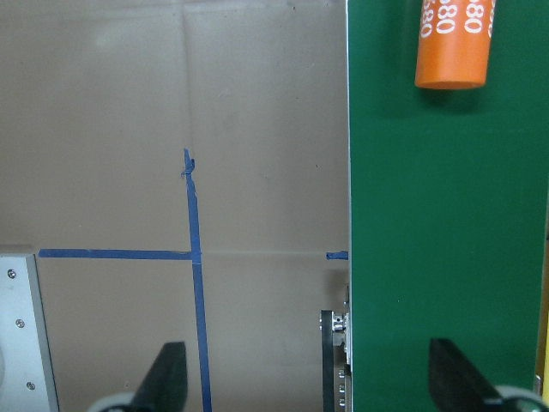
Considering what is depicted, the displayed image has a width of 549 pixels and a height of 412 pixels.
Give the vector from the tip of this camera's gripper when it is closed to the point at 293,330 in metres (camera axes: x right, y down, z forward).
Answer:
(0.007, 0.075, 0.263)

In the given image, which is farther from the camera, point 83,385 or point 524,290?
point 83,385

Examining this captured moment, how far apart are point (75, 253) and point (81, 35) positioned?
230 millimetres

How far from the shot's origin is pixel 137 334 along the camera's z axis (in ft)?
1.479

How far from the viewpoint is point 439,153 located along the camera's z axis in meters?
0.303

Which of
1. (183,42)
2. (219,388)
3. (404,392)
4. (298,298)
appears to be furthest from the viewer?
(219,388)

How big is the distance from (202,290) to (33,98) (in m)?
0.270

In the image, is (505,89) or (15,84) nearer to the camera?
(505,89)

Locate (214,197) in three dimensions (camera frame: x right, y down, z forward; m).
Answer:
(-0.063, -0.008, 0.410)

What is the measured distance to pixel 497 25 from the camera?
0.282 m

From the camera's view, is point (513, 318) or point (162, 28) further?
point (162, 28)

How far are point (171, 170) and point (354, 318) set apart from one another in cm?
23.0

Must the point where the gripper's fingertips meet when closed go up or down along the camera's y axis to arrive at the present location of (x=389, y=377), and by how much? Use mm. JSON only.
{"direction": "down", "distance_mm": 88}

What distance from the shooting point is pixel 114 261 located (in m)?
0.438

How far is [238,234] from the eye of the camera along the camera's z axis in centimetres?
41.3

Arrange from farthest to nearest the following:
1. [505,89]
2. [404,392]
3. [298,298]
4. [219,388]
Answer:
1. [219,388]
2. [298,298]
3. [404,392]
4. [505,89]

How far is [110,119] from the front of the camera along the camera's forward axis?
41.0 cm

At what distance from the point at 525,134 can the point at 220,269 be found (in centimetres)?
30.0

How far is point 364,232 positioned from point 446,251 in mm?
65

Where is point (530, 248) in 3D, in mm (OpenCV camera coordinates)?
(196, 33, 306)

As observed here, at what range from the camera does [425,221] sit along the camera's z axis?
31.3 cm

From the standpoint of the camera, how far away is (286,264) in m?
0.411

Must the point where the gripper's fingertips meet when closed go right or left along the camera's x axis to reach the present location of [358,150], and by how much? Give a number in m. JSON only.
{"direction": "right", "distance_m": 0.052}

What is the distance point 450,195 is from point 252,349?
0.262 m

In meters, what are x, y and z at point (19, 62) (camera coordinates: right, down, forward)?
(-0.267, -0.150, 0.412)

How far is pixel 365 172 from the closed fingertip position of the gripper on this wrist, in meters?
0.182

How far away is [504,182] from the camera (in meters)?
0.300
